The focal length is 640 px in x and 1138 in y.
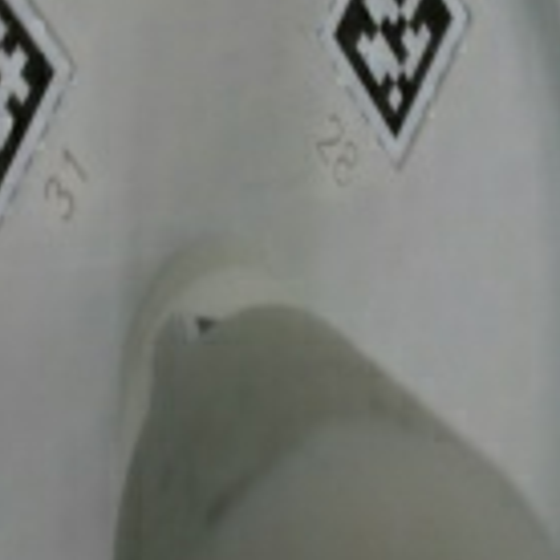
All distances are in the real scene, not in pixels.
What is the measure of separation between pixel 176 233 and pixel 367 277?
45mm

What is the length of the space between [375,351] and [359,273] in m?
0.011

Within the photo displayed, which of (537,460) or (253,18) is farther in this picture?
(537,460)

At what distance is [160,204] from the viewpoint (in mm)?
139

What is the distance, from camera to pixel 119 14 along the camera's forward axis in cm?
13.4

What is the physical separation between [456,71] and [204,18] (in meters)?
0.058

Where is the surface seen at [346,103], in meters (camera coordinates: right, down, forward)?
(0.015, -0.022, 0.146)

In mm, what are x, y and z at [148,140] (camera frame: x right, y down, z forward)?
(-28, -17, 137)

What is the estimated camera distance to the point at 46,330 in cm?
13.5

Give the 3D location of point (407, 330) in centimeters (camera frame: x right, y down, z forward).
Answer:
(3.0, 0.7, 15.4)

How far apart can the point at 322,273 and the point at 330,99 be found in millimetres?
22

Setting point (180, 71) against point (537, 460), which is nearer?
point (180, 71)

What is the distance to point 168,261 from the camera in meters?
0.140

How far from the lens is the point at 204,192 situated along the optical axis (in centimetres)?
14.1

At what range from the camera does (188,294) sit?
0.137 metres

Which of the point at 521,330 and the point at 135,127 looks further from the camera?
the point at 521,330

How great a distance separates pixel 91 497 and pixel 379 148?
7.9cm

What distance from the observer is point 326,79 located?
0.145 m

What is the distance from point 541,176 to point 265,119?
0.222 feet

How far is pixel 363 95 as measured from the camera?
147 mm

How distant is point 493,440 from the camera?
0.162 metres
